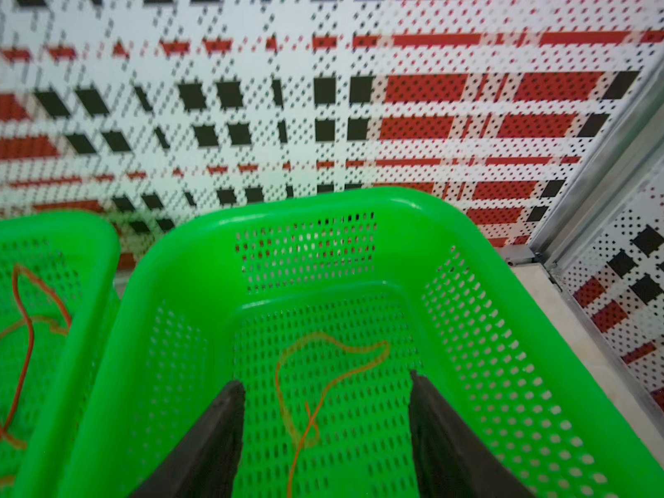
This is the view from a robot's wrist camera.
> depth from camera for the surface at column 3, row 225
9.0 in
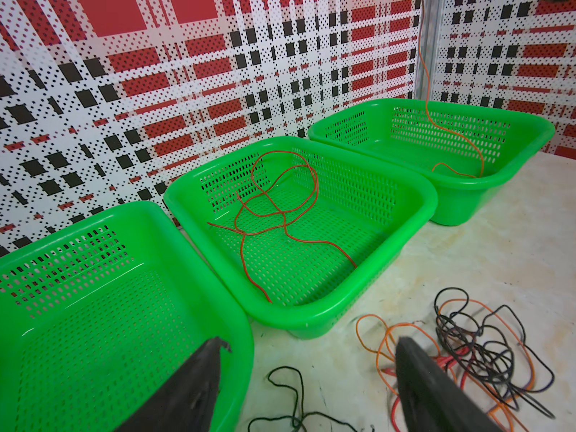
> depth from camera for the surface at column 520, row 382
8.0 in
